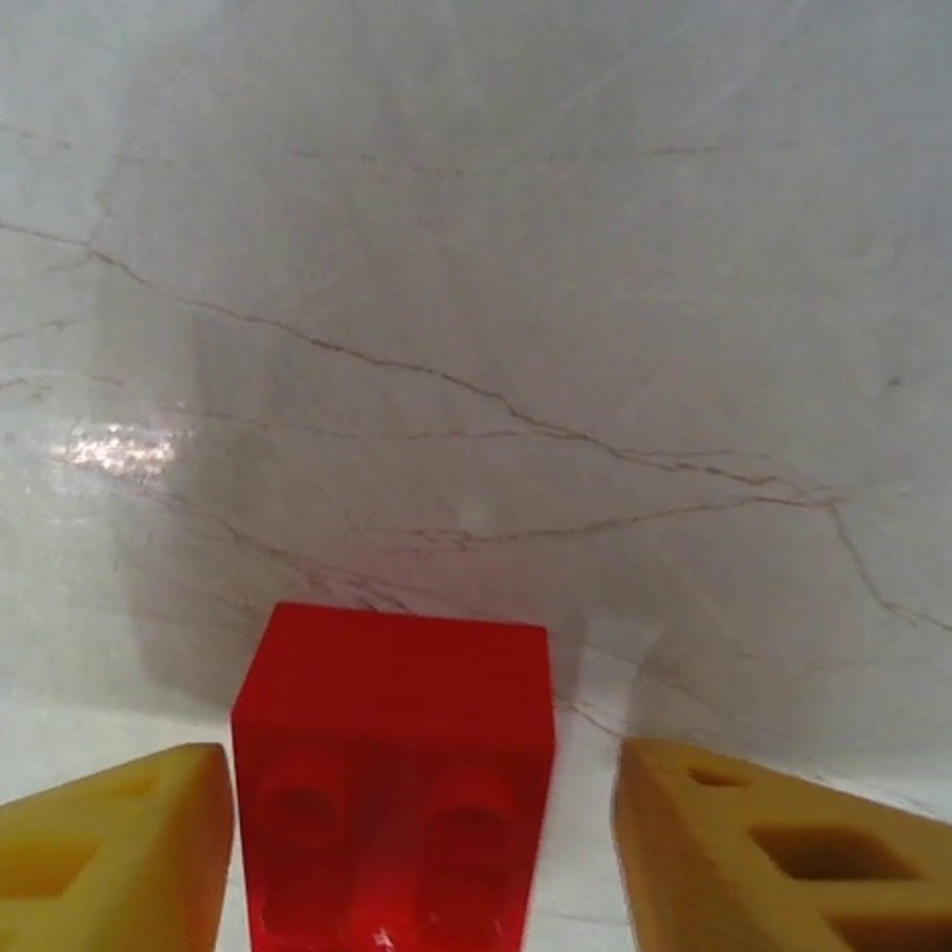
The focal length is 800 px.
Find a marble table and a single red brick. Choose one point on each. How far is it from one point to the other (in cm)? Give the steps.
Marble table: at (579, 303), depth ≈ 7.4 cm
Single red brick: at (394, 789), depth ≈ 7.7 cm
Difference in the image plane ≈ 5.0 cm
Depth difference = 7.7 - 7.4 = 0.3 cm
Distance = √(difference in the image plane² + depth difference²) = √(5.0² + 0.3²) = 5.0 cm
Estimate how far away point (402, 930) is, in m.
0.086
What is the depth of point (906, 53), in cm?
6.2
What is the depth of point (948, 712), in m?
0.090
